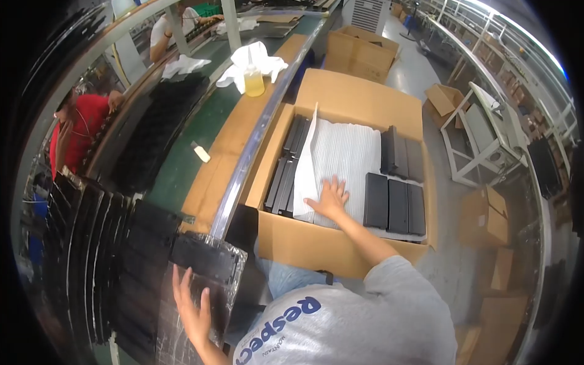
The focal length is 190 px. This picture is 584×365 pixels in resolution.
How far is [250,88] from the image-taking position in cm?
56.4

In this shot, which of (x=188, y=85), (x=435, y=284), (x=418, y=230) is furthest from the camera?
(x=435, y=284)

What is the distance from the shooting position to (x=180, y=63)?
0.710 meters

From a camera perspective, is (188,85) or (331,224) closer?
(331,224)

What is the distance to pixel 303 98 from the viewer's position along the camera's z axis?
66.4 cm

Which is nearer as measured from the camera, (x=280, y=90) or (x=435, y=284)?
(x=280, y=90)

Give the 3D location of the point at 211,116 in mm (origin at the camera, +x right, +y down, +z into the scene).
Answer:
(-266, -218, 560)

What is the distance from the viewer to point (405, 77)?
6.271ft

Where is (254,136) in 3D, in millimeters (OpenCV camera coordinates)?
(-104, -128, 516)

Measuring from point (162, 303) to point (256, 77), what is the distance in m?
0.700

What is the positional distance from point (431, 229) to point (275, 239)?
19.89 inches

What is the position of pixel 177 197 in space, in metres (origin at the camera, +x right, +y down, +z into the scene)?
(-0.309, 0.038, 0.441)

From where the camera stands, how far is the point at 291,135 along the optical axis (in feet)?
2.137

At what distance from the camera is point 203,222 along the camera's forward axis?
418 mm

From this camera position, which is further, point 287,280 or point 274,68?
point 274,68

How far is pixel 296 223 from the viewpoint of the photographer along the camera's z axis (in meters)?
0.511

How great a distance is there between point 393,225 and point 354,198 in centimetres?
14.7

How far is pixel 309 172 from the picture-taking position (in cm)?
54.7

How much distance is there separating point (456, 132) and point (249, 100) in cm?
212.9

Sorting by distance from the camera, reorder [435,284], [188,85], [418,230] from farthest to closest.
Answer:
[435,284], [188,85], [418,230]

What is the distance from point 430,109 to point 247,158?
205.0 cm

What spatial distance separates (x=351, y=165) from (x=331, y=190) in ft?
0.461

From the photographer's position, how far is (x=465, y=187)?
3.776 feet
